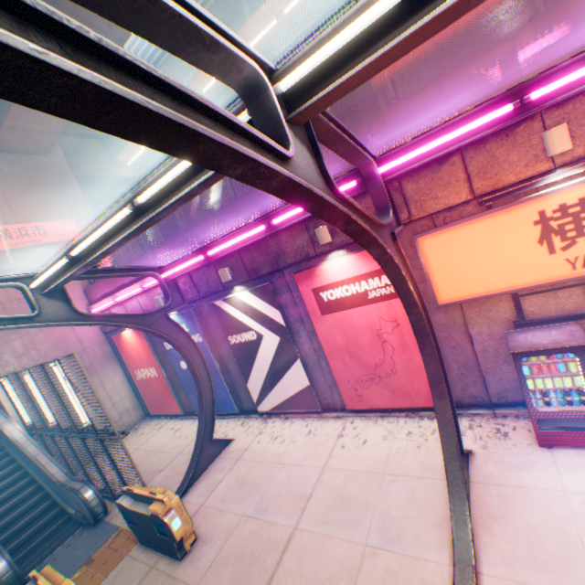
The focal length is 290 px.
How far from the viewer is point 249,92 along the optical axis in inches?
104

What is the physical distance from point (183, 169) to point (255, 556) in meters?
6.98

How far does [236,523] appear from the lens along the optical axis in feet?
21.7

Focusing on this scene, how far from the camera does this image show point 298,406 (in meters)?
9.56

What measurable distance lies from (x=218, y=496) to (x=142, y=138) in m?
8.68

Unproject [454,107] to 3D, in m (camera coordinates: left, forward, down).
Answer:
(-3.01, 5.43, -3.44)

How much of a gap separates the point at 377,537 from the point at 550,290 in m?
5.54

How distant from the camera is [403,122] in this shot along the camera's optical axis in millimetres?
5887

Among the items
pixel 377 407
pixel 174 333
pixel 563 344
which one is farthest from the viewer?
pixel 174 333

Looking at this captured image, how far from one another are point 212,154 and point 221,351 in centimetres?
955

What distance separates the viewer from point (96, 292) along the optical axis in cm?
1366

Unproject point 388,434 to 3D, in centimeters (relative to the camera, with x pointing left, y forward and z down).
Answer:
(-244, 741, 360)

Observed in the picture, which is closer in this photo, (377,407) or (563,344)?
(563,344)

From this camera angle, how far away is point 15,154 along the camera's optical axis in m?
13.3

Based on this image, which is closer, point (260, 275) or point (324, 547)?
point (324, 547)

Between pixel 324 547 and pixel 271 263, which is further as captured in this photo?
pixel 271 263

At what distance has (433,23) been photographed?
2172mm

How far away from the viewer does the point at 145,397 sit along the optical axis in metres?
14.3

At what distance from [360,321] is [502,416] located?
374 cm

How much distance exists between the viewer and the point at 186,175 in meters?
3.80

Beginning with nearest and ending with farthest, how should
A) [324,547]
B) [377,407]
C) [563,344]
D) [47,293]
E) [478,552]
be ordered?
1. [478,552]
2. [563,344]
3. [324,547]
4. [47,293]
5. [377,407]

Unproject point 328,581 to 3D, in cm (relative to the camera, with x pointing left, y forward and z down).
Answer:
(-59, 479, 474)

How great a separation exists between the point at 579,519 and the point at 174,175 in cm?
743
